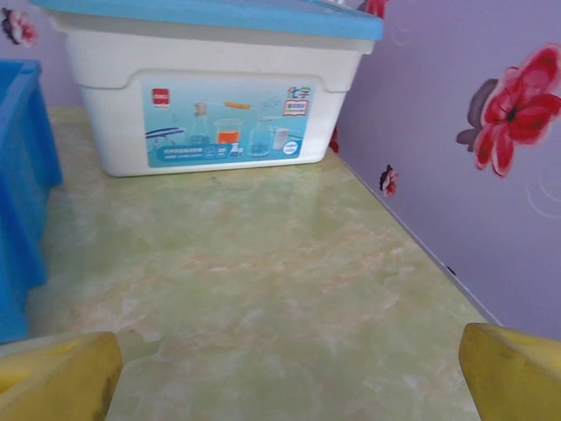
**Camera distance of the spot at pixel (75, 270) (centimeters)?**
26.7 centimeters

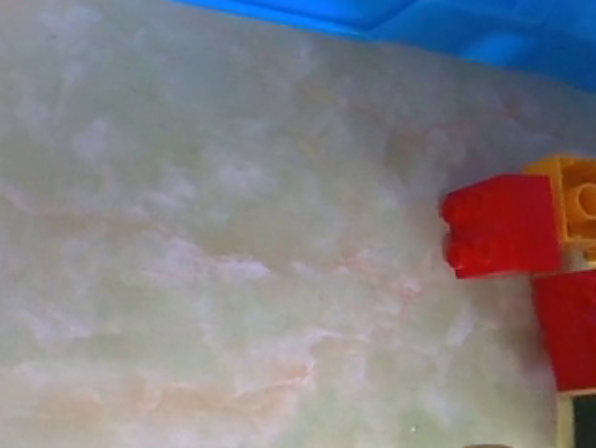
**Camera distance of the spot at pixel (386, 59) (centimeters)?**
28.1 centimeters

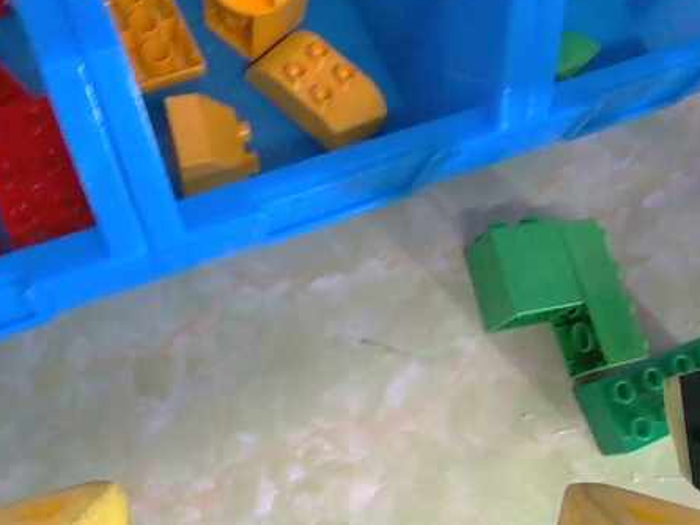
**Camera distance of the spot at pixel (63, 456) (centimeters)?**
22.9 centimeters

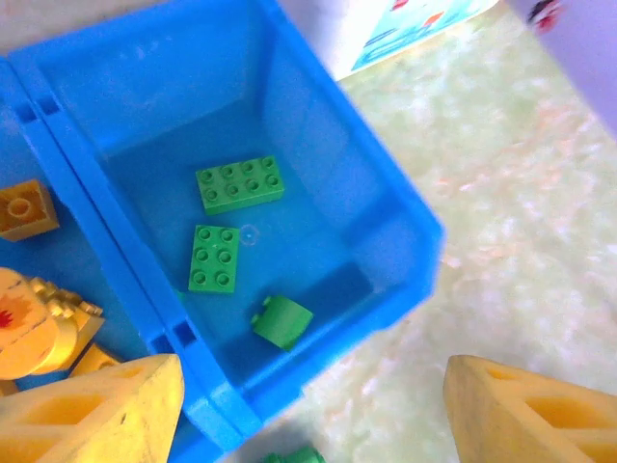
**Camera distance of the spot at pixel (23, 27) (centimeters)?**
31.7 centimeters

